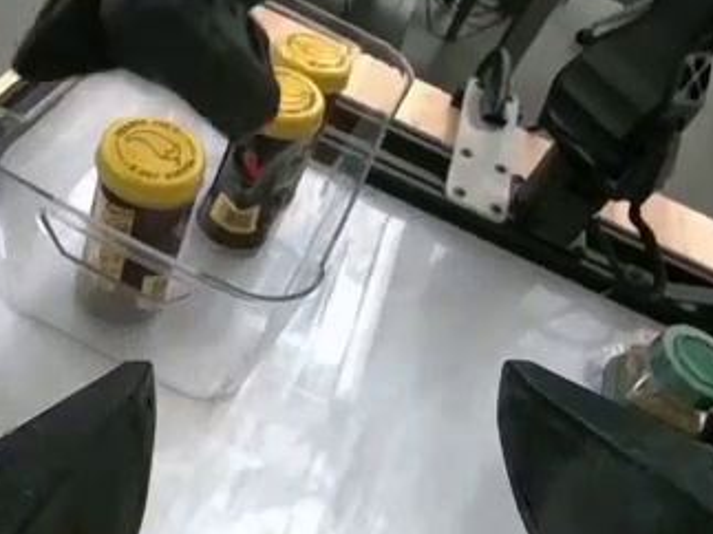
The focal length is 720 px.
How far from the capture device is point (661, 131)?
461 millimetres

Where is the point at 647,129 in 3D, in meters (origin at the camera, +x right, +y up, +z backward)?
(0.175, 0.084, -0.460)

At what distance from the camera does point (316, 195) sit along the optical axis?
1.679 feet

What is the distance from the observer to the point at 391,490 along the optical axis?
15.00 inches

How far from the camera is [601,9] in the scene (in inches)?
129.92

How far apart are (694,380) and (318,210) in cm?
25.2

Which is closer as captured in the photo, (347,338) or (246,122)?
(246,122)

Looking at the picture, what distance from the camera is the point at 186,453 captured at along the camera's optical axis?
34.8 centimetres

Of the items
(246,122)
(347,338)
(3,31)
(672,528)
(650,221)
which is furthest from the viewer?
(3,31)

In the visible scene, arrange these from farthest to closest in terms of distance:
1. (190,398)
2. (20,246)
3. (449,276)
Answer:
1. (449,276)
2. (190,398)
3. (20,246)

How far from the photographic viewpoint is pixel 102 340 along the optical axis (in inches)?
13.87

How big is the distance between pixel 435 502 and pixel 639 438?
0.322 m

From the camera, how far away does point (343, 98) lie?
0.574 m

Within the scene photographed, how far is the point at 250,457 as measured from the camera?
0.361m

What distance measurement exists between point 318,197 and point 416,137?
11.3 cm

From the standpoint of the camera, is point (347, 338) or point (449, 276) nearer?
point (347, 338)

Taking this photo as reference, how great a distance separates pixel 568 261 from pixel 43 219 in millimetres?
386

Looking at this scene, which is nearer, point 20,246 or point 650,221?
point 20,246

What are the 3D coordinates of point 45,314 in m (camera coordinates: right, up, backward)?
(-0.161, -0.024, -0.353)

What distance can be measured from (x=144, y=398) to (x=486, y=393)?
380 millimetres

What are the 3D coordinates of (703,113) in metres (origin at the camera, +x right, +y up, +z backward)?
(1.389, 0.622, -3.083)

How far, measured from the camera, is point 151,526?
0.318 metres

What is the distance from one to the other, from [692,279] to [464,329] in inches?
8.86
